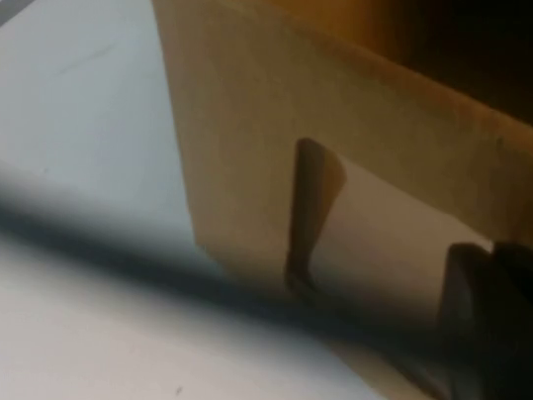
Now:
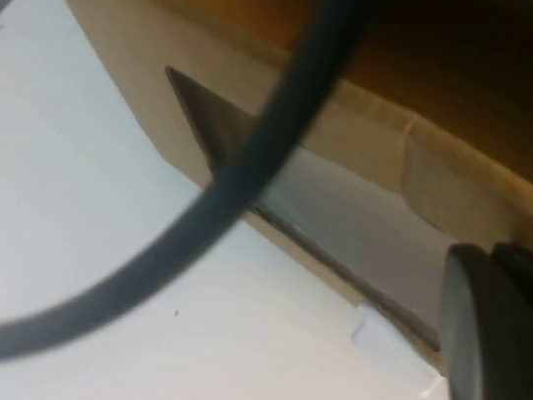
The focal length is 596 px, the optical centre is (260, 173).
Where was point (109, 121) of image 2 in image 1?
[104, 175]
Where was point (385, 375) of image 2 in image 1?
out of view
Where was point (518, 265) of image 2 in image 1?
on the gripper
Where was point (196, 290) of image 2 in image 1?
[207, 370]
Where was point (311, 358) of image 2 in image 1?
out of view
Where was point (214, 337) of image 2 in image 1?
out of view
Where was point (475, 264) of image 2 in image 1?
on the gripper
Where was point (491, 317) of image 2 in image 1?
on the gripper
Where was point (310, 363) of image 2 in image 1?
out of view
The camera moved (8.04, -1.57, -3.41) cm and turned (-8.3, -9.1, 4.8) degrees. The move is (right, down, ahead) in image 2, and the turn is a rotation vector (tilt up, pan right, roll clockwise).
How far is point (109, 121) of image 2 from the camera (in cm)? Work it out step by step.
Match in image 1: (104, 175)
Lens distortion: small
Without the rotation = (104, 175) rotated by (8.3, 9.1, -4.8) degrees = (198, 98)
Disparity in x = 198 - 109 = 89 px
Pixels from centre = 198 - 260 = -62 px
Depth = (focal length * move right - pixels from centre * move ahead) / disparity = (596 * 8.04 - (-62) * (-3.41)) / 89 = (4791.84 - 211.42) / 89 = 4580.42 / 89 = 51.5 cm
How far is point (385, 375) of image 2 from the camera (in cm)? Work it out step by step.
Match in image 1: out of view, so can't triangulate
Depth ~ 36.4 cm
